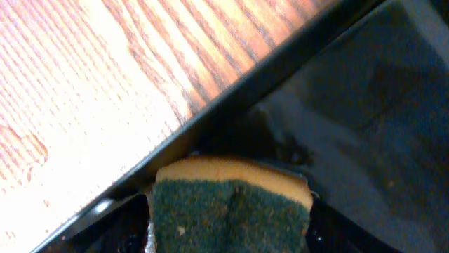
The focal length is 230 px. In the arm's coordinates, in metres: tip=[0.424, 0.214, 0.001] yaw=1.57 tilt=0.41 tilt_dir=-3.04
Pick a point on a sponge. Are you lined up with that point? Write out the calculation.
Sponge: pixel (231, 206)
Where the gripper would land: (224, 207)
Error right in the image ~ 0.004 m
Error up in the image ~ 0.009 m
Image right, in the arm's axes = (cos(yaw), sin(yaw)) = (cos(1.57), sin(1.57)) = (0.001, 1.000)
Image up, in the arm's axes = (-sin(yaw), cos(yaw)) = (-1.000, 0.001)
Move = error right * image right + error up * image up = 0.004 * (0.001, 1.000) + 0.009 * (-1.000, 0.001) = (-0.009, 0.004) m
Goal = tip + move = (0.424, 0.214) + (-0.009, 0.004) = (0.415, 0.218) m
Distance to move = sqrt((-0.009)**2 + 0.004**2) = 0.010 m
Lined up (within 0.02 m)? 0.010 < 0.02, so yes
